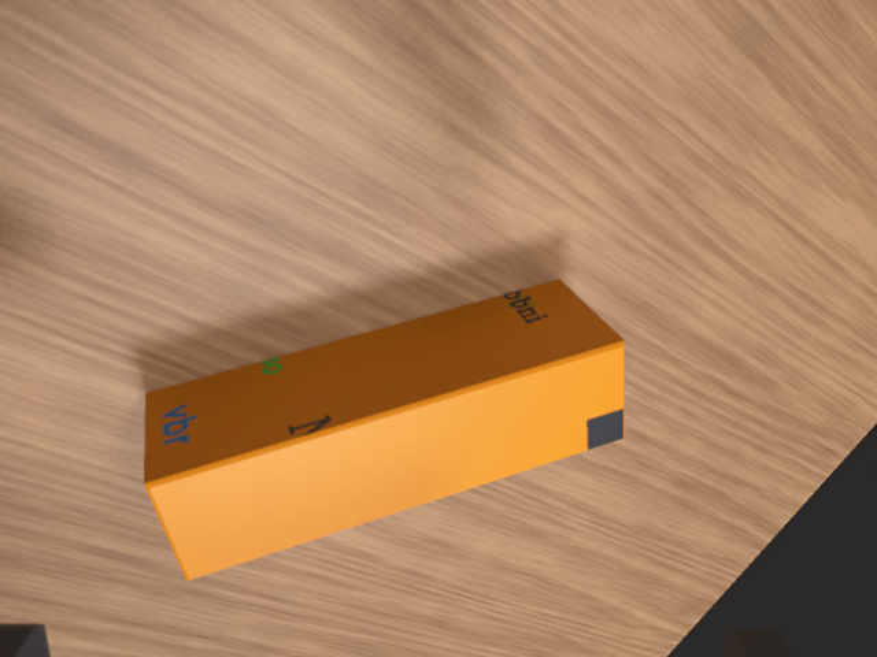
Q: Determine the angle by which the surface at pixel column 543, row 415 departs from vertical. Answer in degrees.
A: 90
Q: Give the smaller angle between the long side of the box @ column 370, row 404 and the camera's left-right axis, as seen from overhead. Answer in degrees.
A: 8
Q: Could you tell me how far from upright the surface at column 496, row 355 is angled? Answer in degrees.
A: 0
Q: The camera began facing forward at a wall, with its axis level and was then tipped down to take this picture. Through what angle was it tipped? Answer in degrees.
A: 56
